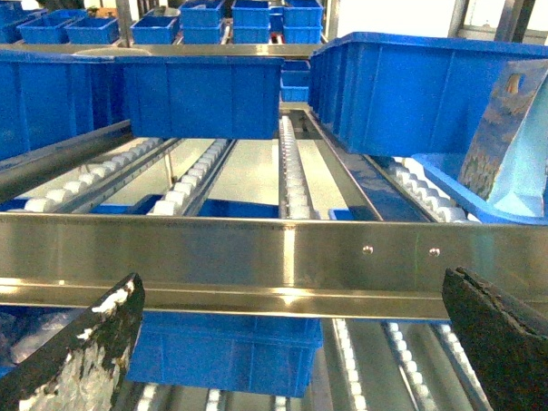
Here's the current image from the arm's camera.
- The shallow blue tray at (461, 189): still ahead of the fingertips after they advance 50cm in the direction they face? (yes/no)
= no
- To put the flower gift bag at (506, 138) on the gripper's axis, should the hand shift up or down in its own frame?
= down
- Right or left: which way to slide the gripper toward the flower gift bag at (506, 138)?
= right
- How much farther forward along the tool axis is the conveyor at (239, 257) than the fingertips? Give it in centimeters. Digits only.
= 17.9
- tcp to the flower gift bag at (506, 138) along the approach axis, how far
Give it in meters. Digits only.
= 0.267
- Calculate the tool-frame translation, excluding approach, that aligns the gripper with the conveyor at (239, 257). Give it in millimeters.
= left: 33; down: 137
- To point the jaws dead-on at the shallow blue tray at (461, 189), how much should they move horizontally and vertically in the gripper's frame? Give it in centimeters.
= right: 19.8; down: 11.4
